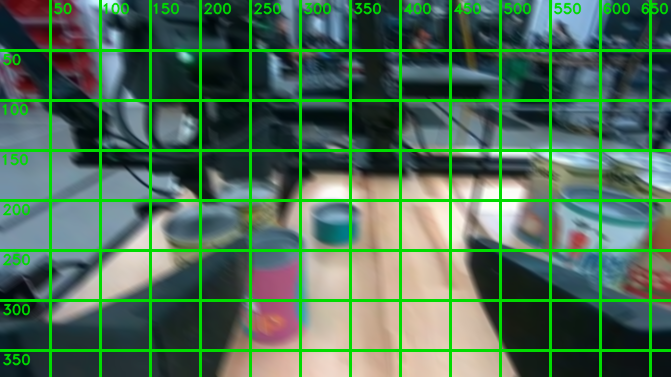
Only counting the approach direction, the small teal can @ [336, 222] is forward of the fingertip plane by 12 inches.
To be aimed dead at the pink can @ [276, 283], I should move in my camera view down.
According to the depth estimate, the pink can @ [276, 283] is 11 inches from the camera.
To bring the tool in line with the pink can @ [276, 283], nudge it left.
